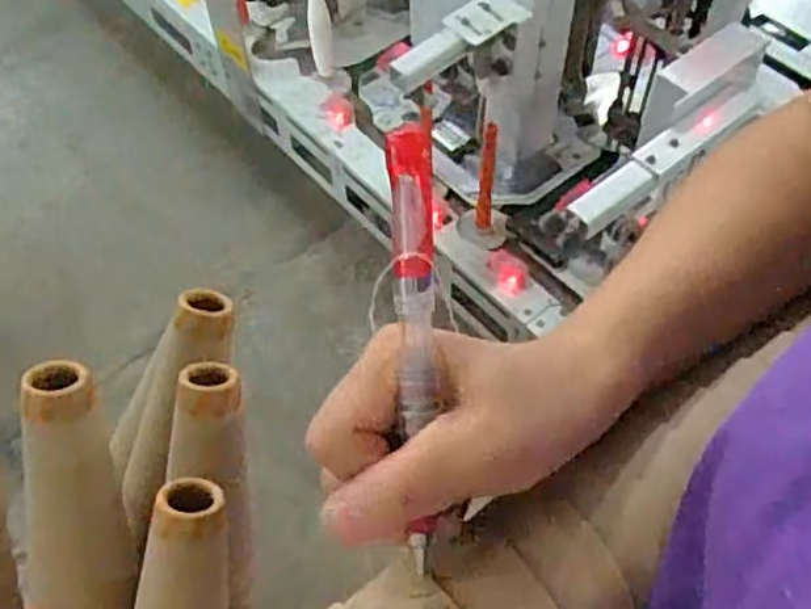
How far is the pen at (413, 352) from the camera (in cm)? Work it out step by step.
Edge pixels: (405, 127), (425, 572)
Physical size across the view: about 15.0 cm
Apparent size = sqrt((425 - 405)^2 + (572 - 127)^2) = 445 px
Focal length: about 820 px
Distance = focal length * physical size / apparent size = 820 * 15.0 / 445 = 27.6 cm
